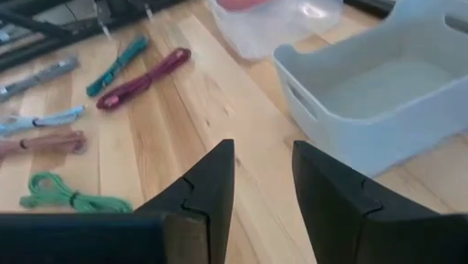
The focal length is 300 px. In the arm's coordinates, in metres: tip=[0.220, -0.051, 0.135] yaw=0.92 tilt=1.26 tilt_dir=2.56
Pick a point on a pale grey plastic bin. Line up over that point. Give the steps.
Pale grey plastic bin: at (398, 87)
Going straight down, the gripper lands: below the image
Error right in the image ≈ 0.147 m
Error up in the image ≈ 0.198 m
Image right, in the arm's axes = (cos(yaw), sin(yaw)) = (cos(0.92), sin(0.92)) = (0.606, 0.796)
Image up, in the arm's axes = (-sin(yaw), cos(yaw)) = (-0.796, 0.606)
Move = error right * image right + error up * image up = 0.147 * (0.606, 0.796) + 0.198 * (-0.796, 0.606) = (-0.069, 0.237) m
Goal = tip + move = (0.220, -0.051) + (-0.069, 0.237) = (0.151, 0.186) m
Length of the move = sqrt((-0.069)^2 + 0.237^2) = 0.247 m
Already lined up (within 0.02 m)? 0.247 >= 0.02, so no
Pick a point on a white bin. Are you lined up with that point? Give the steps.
White bin: at (299, 14)
Going straight down, the gripper lands: below the image
Error right in the image ≈ 0.063 m
Error up in the image ≈ 0.348 m
Image right, in the arm's axes = (cos(yaw), sin(yaw)) = (cos(0.92), sin(0.92)) = (0.606, 0.796)
Image up, in the arm's axes = (-sin(yaw), cos(yaw)) = (-0.796, 0.606)
Move = error right * image right + error up * image up = 0.063 * (0.606, 0.796) + 0.348 * (-0.796, 0.606) = (-0.239, 0.261) m
Goal = tip + move = (0.220, -0.051) + (-0.239, 0.261) = (-0.019, 0.210) m
Length of the move = sqrt((-0.239)^2 + 0.261^2) = 0.354 m
Lined up (within 0.02 m)? 0.354 >= 0.02, so no
